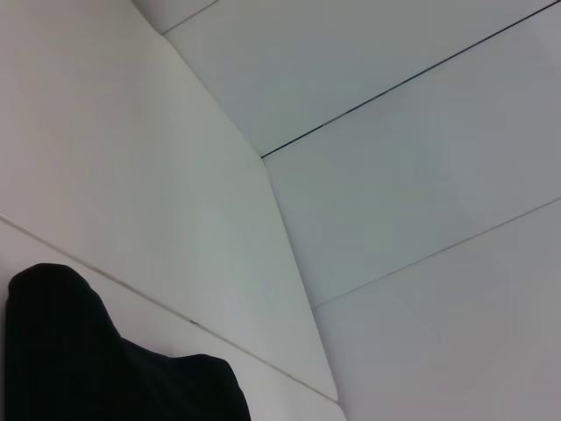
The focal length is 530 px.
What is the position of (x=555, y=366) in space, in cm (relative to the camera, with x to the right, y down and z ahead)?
(42.2, 23.0, 81.0)

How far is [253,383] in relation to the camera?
0.617 meters

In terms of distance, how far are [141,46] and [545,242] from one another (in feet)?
2.354

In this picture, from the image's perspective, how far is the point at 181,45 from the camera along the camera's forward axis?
3.129 ft

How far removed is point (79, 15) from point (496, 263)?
73.8cm

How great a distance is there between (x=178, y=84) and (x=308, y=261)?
1.403 feet

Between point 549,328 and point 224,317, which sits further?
point 549,328

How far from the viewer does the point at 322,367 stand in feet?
3.002

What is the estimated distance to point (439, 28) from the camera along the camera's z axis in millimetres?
1073

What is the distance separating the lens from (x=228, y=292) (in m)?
0.672

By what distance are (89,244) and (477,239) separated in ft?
2.350

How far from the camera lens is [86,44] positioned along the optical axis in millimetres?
617

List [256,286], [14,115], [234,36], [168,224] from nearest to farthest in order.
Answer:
[14,115], [168,224], [256,286], [234,36]

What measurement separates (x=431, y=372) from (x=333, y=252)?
0.952ft

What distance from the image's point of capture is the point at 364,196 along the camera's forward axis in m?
1.081

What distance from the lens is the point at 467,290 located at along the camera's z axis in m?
0.914

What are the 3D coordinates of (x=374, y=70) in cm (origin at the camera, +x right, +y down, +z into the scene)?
(20.8, -29.7, 111.4)

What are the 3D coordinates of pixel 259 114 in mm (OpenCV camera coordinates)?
(-33, -211, 1133)

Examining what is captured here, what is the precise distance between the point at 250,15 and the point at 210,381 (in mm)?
674

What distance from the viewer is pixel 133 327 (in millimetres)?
442

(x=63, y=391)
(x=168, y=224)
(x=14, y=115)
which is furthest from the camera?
(x=168, y=224)

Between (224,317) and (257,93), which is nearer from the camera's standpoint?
(224,317)

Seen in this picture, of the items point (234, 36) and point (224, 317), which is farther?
point (234, 36)
